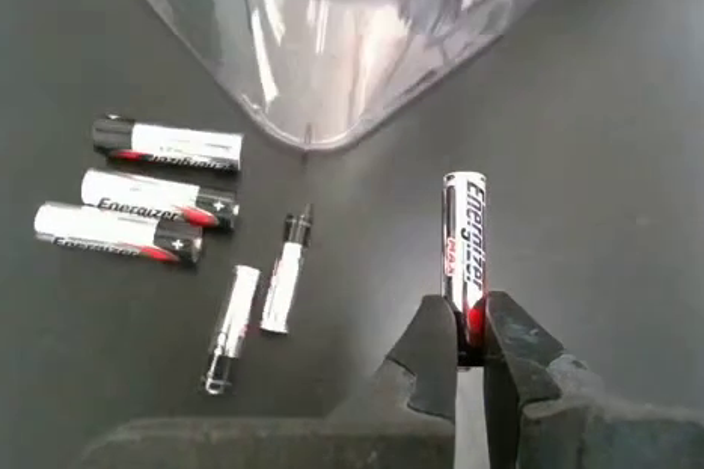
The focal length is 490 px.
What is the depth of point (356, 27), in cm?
22.0
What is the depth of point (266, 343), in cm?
17.5
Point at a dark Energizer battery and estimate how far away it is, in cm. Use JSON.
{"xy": [128, 141], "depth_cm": 17.4}
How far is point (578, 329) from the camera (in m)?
0.207
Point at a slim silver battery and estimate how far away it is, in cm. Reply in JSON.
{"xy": [235, 309], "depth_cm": 17.2}
